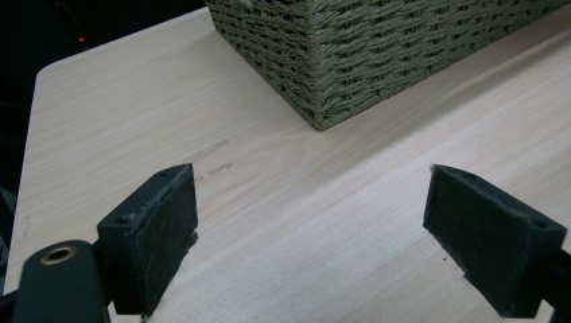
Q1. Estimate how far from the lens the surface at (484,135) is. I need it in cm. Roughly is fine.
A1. Somewhere near 20 centimeters.

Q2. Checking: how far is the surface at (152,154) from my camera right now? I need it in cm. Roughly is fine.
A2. Around 25 centimeters.

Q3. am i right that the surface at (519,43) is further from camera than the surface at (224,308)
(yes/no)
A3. yes

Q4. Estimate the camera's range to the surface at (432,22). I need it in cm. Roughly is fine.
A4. It's about 22 centimeters away.

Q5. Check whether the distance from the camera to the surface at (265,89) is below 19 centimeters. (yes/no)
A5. no

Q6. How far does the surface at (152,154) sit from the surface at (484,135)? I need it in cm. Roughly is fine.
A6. It's about 26 centimeters.

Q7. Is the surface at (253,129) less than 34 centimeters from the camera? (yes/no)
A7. yes

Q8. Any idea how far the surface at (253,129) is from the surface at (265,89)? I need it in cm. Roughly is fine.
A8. I get 6 centimeters.

